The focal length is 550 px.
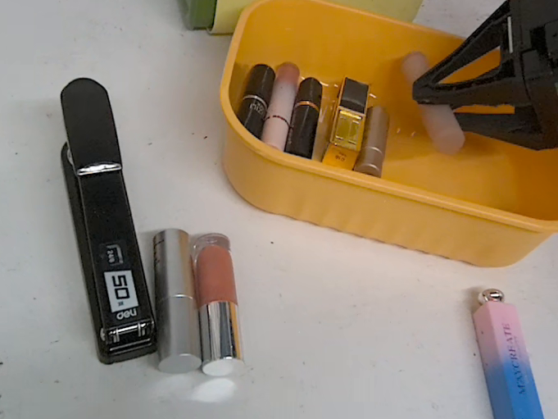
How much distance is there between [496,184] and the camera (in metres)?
0.429

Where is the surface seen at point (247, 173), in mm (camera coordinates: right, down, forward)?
(-20, -21, 340)

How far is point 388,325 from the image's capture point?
0.343m

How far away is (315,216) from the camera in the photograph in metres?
0.359

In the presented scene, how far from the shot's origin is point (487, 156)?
1.457 feet

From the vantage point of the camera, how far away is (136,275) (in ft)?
0.917

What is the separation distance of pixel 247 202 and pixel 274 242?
0.110 feet

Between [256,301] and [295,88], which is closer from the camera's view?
[256,301]

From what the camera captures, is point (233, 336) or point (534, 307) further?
point (534, 307)

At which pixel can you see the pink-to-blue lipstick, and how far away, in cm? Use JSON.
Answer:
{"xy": [508, 358], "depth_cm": 32.4}

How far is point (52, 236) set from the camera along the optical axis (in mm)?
325

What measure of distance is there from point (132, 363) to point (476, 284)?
0.228 meters

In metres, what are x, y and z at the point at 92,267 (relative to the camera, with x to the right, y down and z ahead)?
(-0.097, 0.028, 0.281)

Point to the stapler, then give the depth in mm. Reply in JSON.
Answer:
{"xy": [102, 221], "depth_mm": 286}

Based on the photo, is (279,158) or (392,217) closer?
(279,158)

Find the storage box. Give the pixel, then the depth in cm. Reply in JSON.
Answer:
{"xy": [401, 221], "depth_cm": 34.6}

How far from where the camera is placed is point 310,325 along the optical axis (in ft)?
1.080

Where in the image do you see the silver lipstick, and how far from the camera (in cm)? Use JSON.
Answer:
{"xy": [175, 300], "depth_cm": 29.6}

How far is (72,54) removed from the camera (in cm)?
41.7

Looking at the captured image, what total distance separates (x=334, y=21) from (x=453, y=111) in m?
0.107

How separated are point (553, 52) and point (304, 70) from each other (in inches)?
7.21
